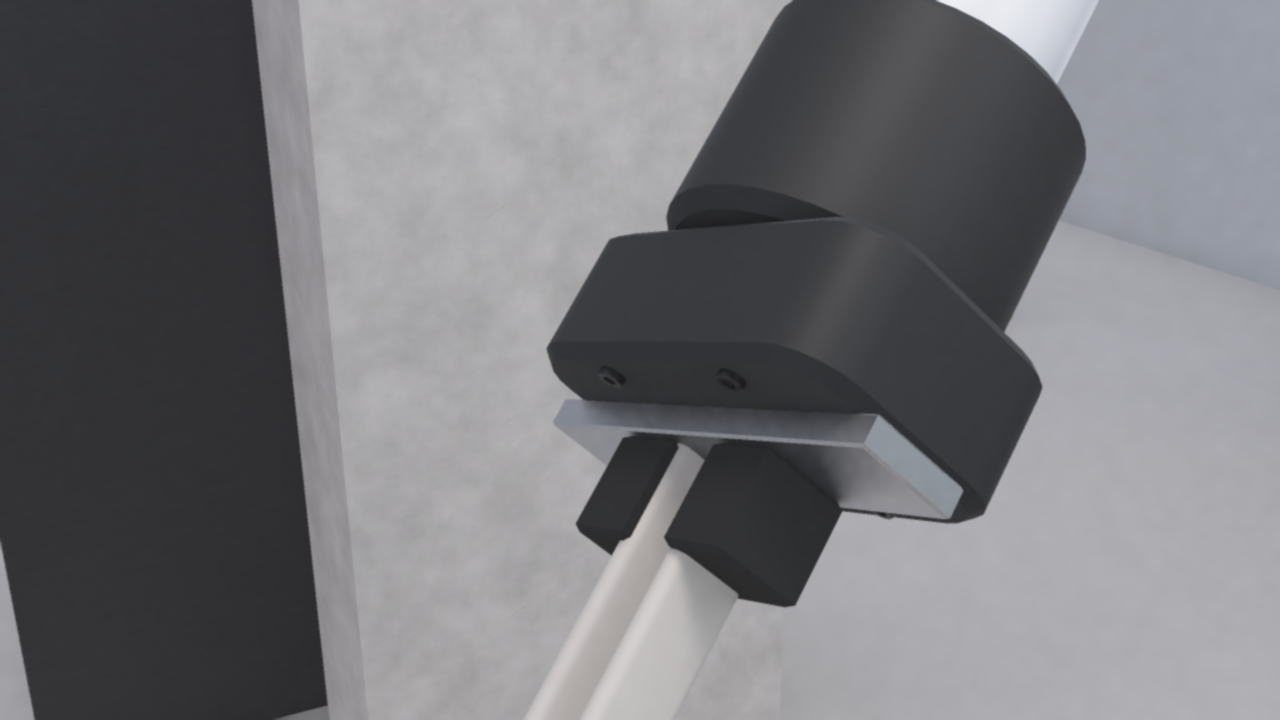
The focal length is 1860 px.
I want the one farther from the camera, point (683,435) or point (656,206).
Point (656,206)
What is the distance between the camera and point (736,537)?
29.4 centimeters
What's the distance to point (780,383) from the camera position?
29.0 centimeters
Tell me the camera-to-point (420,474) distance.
173.8 centimeters
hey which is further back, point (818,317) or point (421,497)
Point (421,497)
